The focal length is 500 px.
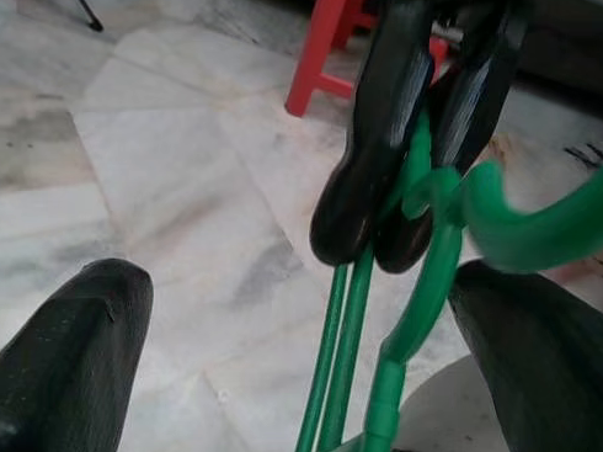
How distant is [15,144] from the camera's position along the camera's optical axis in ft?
3.560

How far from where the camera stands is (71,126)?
3.739 feet

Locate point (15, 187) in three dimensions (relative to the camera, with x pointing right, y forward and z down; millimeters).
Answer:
(-599, 1015, -80)

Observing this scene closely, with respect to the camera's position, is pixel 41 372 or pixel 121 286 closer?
pixel 41 372

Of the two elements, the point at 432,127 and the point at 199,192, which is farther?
the point at 199,192

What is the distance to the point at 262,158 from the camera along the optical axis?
45.35 inches

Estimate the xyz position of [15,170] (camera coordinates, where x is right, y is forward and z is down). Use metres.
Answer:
(-0.615, 1.043, -0.120)

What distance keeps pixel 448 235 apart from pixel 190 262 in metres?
0.922

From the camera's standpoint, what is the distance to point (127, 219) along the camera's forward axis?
1007mm

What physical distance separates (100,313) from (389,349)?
0.161 ft

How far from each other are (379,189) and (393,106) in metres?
0.020

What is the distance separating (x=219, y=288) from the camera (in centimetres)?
94.9

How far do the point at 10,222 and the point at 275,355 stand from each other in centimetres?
59.1

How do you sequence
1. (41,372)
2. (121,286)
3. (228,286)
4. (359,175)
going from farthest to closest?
(228,286) > (359,175) > (121,286) > (41,372)

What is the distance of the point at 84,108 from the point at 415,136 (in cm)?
121.8

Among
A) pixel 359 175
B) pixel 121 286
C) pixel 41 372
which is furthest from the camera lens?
pixel 359 175

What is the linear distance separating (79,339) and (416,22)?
0.107 metres

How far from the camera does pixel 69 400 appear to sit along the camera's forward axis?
0.061 m

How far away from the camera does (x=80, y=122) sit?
3.768ft

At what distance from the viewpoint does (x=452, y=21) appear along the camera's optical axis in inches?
5.53

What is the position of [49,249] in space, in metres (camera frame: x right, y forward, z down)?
(-0.490, 0.943, 0.045)

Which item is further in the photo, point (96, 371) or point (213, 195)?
point (213, 195)

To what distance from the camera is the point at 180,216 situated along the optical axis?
1028mm
